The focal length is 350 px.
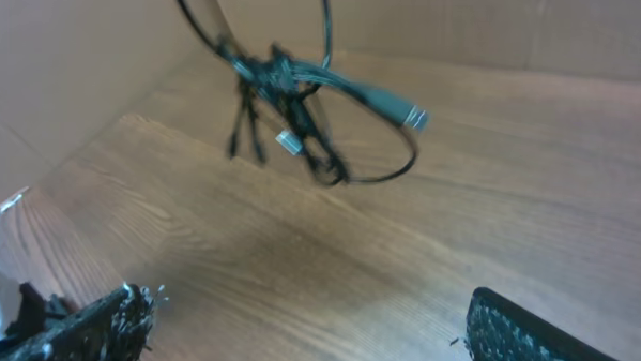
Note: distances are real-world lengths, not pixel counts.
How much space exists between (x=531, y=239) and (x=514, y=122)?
0.21m

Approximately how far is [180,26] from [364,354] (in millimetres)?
1001

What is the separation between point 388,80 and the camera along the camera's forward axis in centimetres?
69.5

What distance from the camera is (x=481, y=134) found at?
0.54 meters

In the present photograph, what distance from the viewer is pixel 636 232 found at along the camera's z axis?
0.39 m

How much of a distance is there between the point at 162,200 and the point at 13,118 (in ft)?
1.45

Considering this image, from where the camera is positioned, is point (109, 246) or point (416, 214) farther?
point (109, 246)

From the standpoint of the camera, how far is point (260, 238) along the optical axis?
0.53m

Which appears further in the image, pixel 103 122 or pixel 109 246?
pixel 103 122

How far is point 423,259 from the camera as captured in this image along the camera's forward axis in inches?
17.26

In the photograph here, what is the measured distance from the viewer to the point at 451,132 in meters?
0.56

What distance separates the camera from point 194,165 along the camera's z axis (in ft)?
2.28

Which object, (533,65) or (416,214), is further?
(533,65)

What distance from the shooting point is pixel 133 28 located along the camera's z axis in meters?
0.90

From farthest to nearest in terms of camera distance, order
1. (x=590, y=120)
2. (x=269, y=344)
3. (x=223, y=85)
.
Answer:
1. (x=223, y=85)
2. (x=590, y=120)
3. (x=269, y=344)

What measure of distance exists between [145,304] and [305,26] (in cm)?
87.3

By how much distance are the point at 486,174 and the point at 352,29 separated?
1.520ft

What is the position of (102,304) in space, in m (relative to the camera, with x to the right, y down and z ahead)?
(-0.048, 0.027, 0.075)

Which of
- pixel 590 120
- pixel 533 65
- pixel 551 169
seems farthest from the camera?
pixel 533 65

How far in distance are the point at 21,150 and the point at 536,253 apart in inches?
40.90

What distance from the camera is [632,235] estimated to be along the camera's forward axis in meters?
0.39

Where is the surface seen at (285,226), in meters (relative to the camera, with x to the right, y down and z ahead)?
(-0.054, 0.070, 0.532)

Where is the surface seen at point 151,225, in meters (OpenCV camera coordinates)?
(-0.305, 0.081, 0.618)
